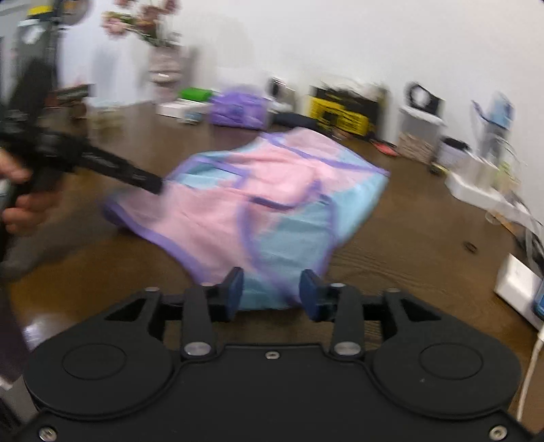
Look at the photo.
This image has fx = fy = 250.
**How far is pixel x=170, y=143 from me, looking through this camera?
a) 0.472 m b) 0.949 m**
a)

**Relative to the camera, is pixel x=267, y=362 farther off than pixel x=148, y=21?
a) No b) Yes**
a)

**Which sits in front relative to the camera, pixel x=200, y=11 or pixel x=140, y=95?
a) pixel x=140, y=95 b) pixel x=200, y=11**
b)

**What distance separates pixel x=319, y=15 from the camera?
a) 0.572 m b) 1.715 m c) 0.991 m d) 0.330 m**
a)

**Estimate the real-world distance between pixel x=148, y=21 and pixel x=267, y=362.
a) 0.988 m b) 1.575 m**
a)

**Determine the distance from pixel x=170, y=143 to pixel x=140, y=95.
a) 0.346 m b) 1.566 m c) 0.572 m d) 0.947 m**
d)

